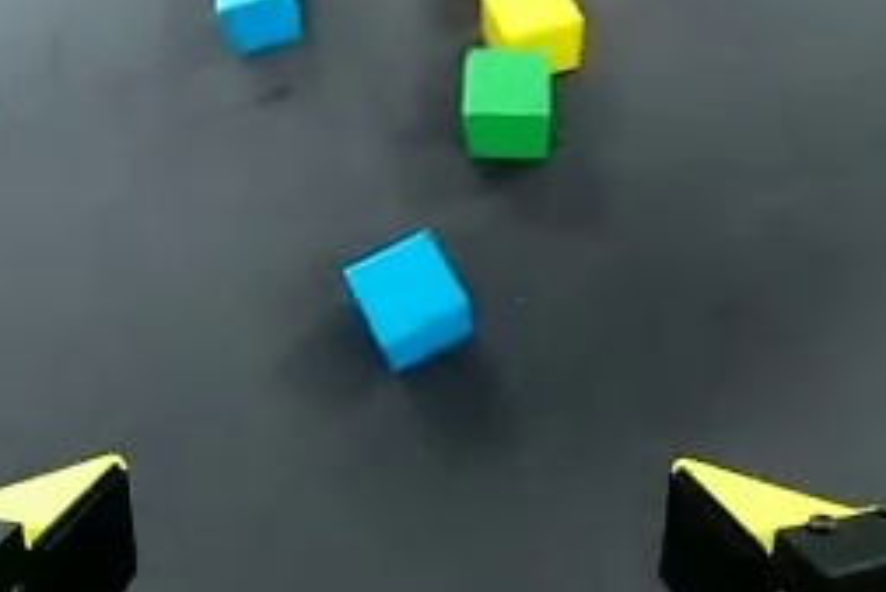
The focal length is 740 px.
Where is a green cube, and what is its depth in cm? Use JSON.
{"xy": [506, 82], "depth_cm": 26.5}
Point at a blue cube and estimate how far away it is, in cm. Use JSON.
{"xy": [411, 299], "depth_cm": 22.9}
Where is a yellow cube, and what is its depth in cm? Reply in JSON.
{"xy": [537, 12], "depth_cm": 27.9}
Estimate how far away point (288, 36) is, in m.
0.33
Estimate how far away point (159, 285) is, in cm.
27.7
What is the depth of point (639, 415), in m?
0.23
